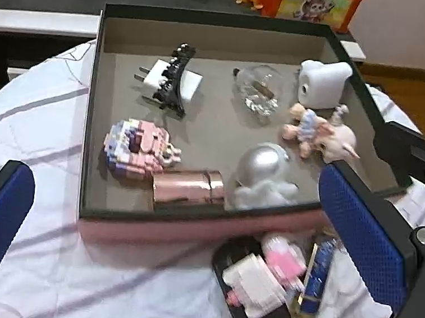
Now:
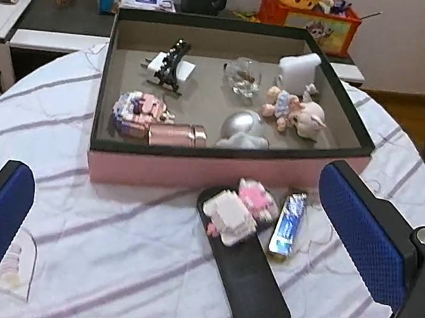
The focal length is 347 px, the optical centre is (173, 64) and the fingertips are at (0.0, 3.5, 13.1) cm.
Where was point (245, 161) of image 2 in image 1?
[272, 218]
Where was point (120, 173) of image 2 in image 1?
[119, 235]
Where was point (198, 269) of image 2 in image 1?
out of view
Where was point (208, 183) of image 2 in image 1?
[224, 236]
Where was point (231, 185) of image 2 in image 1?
[253, 242]
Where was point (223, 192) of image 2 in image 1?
[247, 257]
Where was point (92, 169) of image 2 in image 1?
[83, 230]
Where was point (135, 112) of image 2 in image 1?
[131, 150]
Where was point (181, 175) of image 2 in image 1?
[193, 234]
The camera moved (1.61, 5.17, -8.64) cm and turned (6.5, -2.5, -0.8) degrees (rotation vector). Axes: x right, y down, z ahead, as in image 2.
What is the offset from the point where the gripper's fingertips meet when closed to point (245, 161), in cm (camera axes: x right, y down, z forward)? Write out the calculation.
Same point in image 1: (272, 218)
Lens distortion: too large to triangulate
Depth by eye ≈ 29.8 cm
Right of the camera ≈ 6.4 cm
Down from the camera ≈ 8.8 cm
From the fingertips = (right, down, depth) − fingertips = (6.4, 8.8, 29.8) − (0.0, 3.5, 13.1) = (6.4, 5.3, 16.7) cm
Between the fingers? no
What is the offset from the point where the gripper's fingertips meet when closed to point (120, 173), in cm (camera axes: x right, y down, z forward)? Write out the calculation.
Same point in image 1: (119, 235)
Lens distortion: too large to triangulate
Depth by eye ≈ 30.1 cm
Right of the camera ≈ -4.8 cm
Down from the camera ≈ 9.9 cm
From the fingertips = (right, down, depth) − fingertips = (-4.8, 9.9, 30.1) − (0.0, 3.5, 13.1) = (-4.8, 6.4, 17.0) cm
Between the fingers? no
